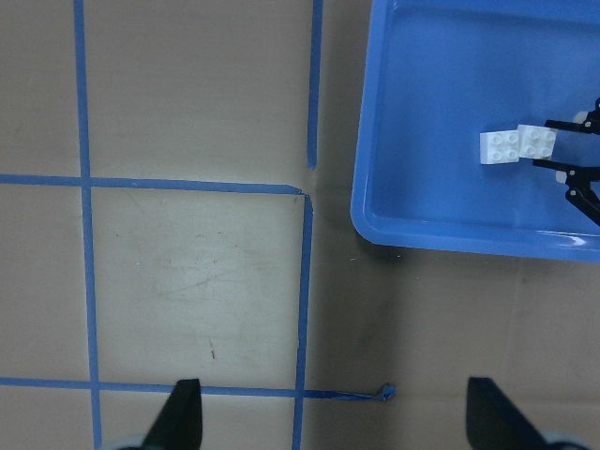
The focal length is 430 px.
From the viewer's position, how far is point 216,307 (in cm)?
49.2

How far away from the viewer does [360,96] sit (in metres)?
0.45

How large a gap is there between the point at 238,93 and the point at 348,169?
139mm

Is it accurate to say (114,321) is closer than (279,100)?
No

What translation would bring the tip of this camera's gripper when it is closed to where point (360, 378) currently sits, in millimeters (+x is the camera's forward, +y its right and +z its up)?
(347, 54, -122)

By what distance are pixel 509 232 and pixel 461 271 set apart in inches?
2.55

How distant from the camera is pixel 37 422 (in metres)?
0.52

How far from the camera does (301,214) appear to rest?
473 millimetres

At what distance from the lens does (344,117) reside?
1.490 ft

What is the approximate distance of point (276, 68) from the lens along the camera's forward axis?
1.462ft

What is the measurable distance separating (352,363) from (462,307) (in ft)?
0.46

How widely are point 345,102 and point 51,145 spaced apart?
31.5 cm

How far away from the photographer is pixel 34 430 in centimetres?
52.1

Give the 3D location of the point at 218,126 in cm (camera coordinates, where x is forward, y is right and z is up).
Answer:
(45.6, -9.0, 10.3)

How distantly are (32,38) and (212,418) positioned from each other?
1.512ft

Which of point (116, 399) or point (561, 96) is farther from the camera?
point (116, 399)

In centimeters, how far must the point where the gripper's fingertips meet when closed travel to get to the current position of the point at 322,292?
32.9

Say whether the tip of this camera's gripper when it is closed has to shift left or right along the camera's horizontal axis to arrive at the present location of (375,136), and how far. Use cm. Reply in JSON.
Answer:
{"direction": "right", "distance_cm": 6.3}

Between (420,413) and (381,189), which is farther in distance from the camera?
(420,413)

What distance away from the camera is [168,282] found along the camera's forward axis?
0.49 m

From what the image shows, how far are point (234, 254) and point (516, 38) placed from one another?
369mm

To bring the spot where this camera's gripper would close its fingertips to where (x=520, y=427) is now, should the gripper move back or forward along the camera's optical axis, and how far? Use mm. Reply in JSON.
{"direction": "back", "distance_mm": 48}

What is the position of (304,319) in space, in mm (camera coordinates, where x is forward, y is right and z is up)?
(494, 0, -108)

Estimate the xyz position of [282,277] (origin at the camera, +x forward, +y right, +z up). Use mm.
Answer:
(486, -24, -59)

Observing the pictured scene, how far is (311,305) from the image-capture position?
0.49 meters
